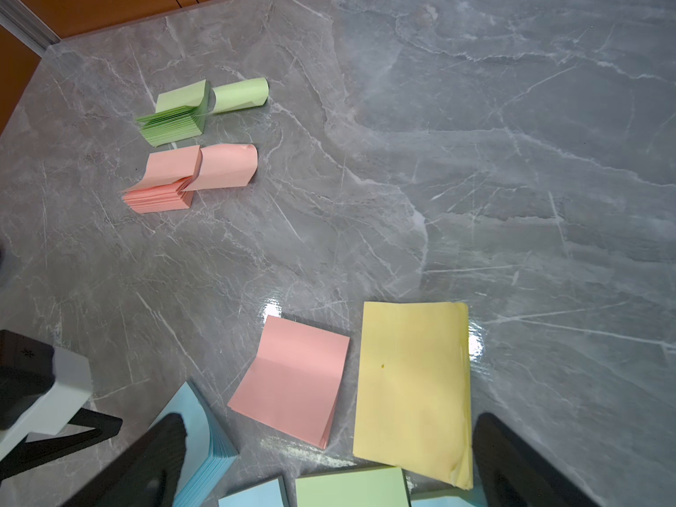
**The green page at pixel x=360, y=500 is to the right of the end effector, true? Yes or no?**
yes

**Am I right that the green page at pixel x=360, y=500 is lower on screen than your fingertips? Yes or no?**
yes

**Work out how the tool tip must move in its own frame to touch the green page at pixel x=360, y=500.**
2.0 centimetres to the right, 13.6 centimetres down, 4.8 centimetres forward

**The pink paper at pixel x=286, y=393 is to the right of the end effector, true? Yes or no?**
no

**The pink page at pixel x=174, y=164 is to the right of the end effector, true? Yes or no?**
no

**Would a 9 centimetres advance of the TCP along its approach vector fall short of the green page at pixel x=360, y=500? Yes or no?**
no

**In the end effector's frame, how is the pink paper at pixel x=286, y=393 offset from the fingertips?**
3.4 centimetres to the left, 10.1 centimetres down, 9.9 centimetres forward

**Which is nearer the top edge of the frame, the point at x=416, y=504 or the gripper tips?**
the gripper tips

